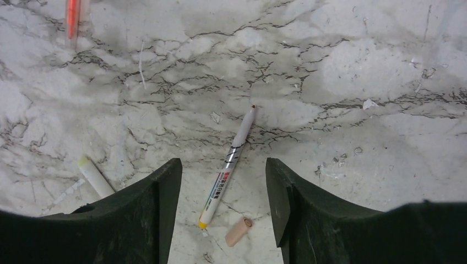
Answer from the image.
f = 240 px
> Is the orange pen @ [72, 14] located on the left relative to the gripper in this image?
yes
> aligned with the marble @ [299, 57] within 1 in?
no
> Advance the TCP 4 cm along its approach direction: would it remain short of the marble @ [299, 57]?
yes
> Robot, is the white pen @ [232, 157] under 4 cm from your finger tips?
no
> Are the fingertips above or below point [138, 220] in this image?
above
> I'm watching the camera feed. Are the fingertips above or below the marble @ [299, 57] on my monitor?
below
